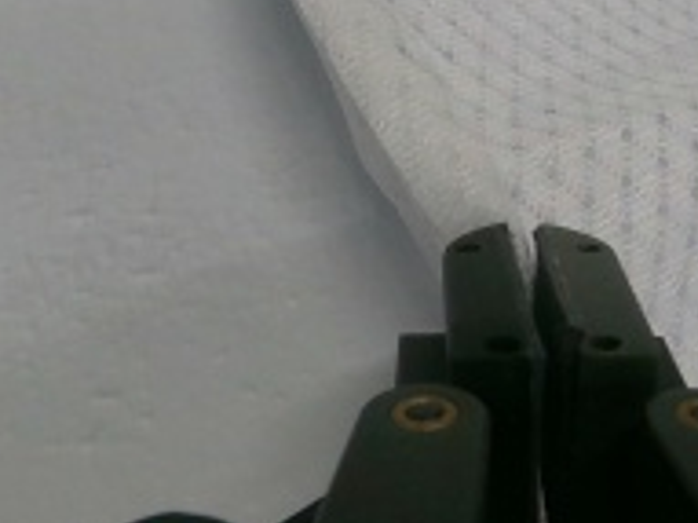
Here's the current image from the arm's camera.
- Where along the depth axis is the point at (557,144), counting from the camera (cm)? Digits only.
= 13.7
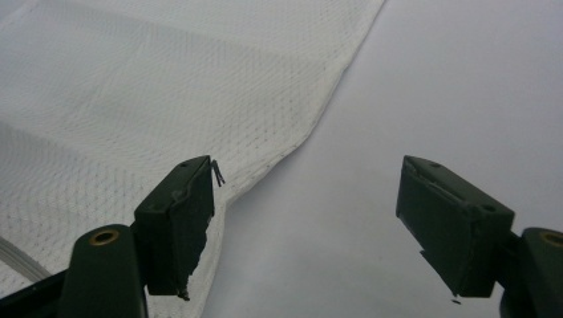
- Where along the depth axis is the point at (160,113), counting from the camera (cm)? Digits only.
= 23.3
